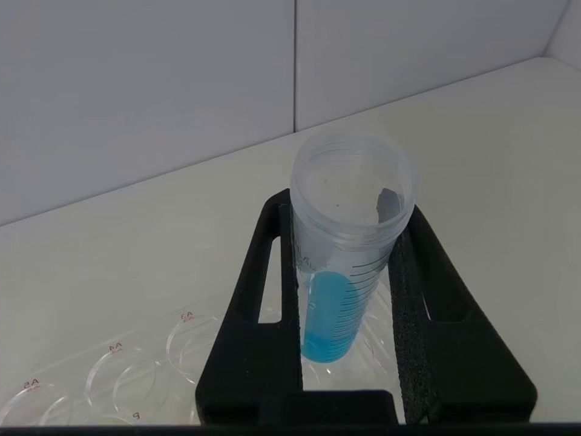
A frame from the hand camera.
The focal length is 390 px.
is point column 411, row 335 closer than 7 inches to the camera
(yes/no) Answer: yes
What is the Euclidean distance between point column 128, row 83 and point column 128, row 165? Answer in a sentence. Answer: That's roughly 3.1 inches.
Is point column 538, row 178 nearer to the point the photo was taken from than point column 501, row 309? (yes/no) Answer: no
Point column 460, row 120 is further than point column 271, row 222 by how much? Tell me briefly. Answer: Around 12.8 inches deeper.
What's the straight distance from point column 271, row 222 over to point column 460, row 120? Tell me briefly. Answer: approx 15.8 inches
